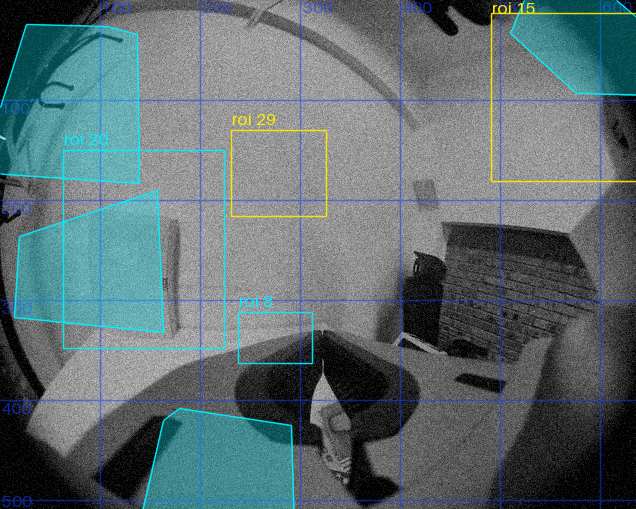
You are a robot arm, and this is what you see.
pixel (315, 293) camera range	57.4 cm
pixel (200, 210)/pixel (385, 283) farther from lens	pixel (385, 283)
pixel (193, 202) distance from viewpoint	33.2 cm
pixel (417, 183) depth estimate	86.7 cm
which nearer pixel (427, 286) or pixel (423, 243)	pixel (427, 286)
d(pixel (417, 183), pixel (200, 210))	118.5 cm
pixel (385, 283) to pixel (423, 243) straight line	46.3 cm
